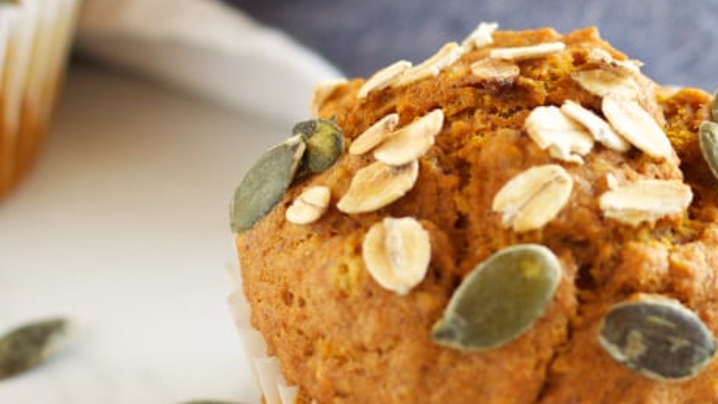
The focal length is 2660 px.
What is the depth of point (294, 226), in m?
0.330
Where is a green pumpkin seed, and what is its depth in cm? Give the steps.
Position in the image: (498, 298)
Endpoints: (439, 345), (553, 255)
Size in the image = √((553 - 439)² + (345 - 255)²) = 145 px
Actual size ≈ 1.7 cm
Depth = focal length × actual size / size in the image = 2660 × 1.7 / 145 = 31.2 cm
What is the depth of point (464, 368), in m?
0.313
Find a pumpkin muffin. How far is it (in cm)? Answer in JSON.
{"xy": [533, 317], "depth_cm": 31.1}
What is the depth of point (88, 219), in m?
0.418
